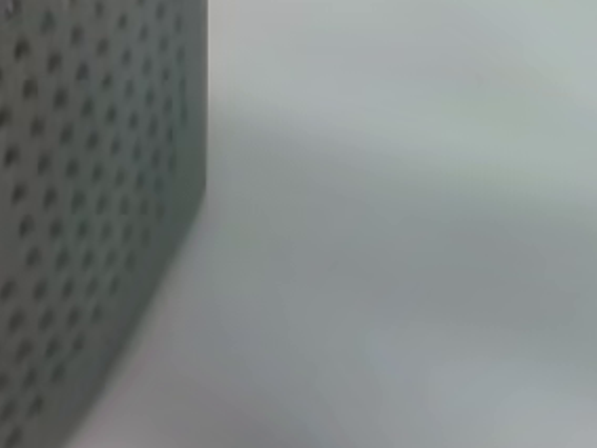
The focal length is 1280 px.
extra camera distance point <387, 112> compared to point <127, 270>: 10.3cm
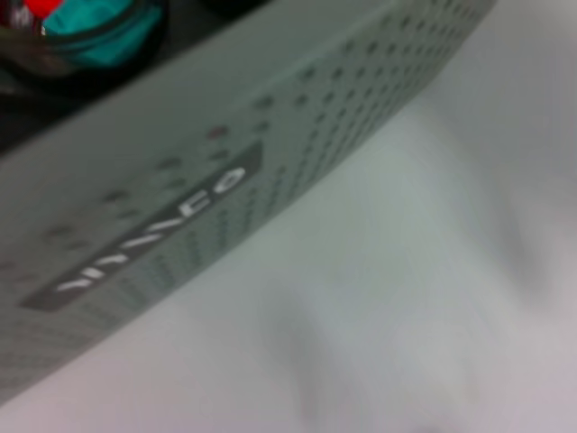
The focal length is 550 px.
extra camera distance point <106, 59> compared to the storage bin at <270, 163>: 5.5cm
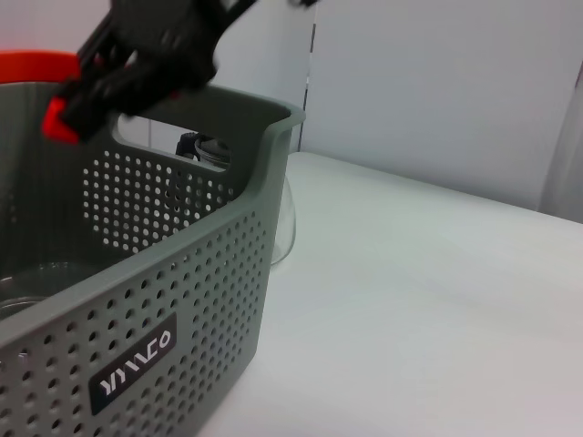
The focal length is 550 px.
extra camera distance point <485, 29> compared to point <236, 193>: 37.2cm
